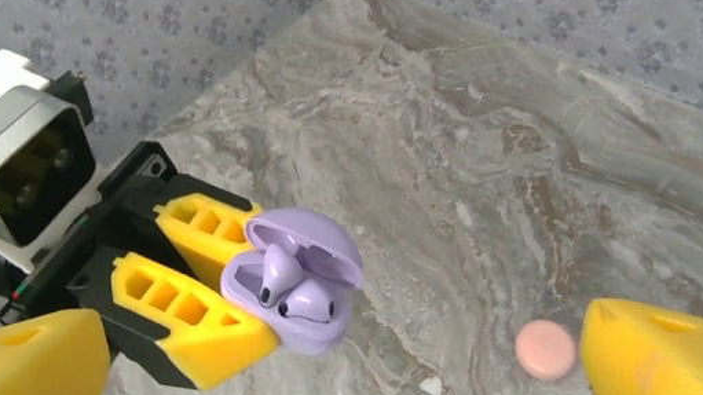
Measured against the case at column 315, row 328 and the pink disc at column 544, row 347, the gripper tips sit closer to the case.
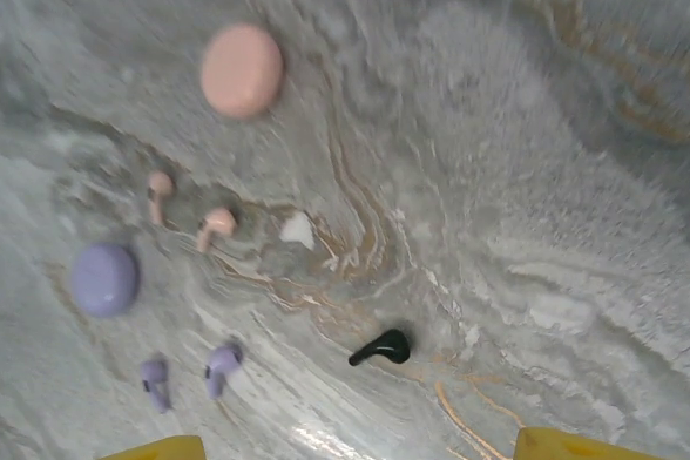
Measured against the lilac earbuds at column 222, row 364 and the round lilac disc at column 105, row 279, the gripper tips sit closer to the lilac earbuds.
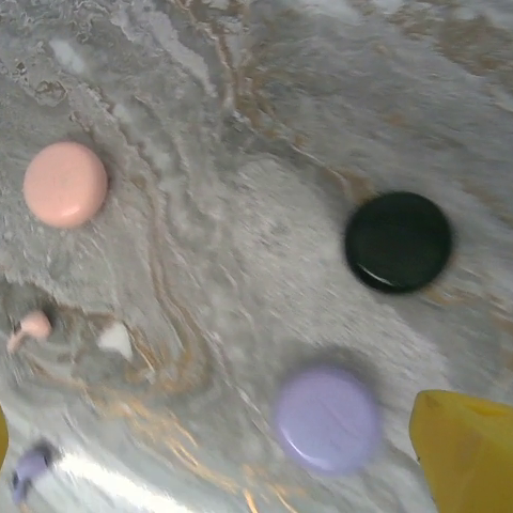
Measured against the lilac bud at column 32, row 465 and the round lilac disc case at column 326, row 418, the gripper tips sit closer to the round lilac disc case.
